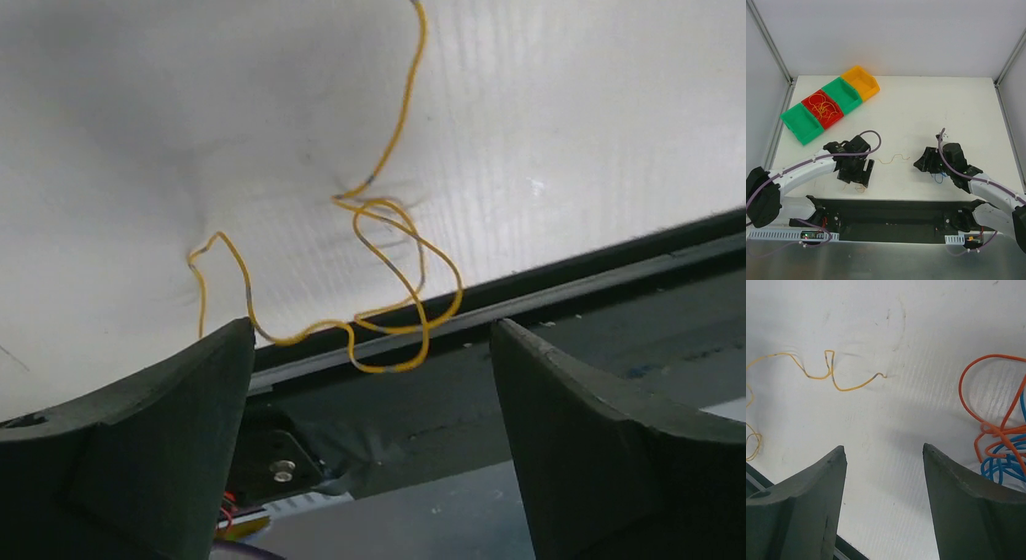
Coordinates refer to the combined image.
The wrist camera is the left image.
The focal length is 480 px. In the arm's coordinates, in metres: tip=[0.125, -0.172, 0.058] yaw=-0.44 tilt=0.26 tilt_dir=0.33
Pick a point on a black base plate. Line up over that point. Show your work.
Black base plate: at (645, 327)
Spot straight below the gripper: (351, 244)
Offset right in the image: about 0.146 m
Offset up in the image: about -0.069 m
Image right, in the arm's axes = (cos(yaw), sin(yaw)) = (cos(-0.44), sin(-0.44)) = (0.905, -0.426)
Image up, in the arm's axes = (-sin(yaw), cos(yaw)) = (0.426, 0.905)
Move = offset right * image right + offset up * image up = 0.146 * (0.905, -0.426) + (-0.069) * (0.426, 0.905) = (0.103, -0.125) m
Goal = tip + move = (0.125, -0.172) + (0.103, -0.125) = (0.228, -0.297) m
Distance to move = sqrt(0.103^2 + (-0.125)^2) = 0.162 m
Lined up already (within 0.02 m)? 0.162 >= 0.02, so no
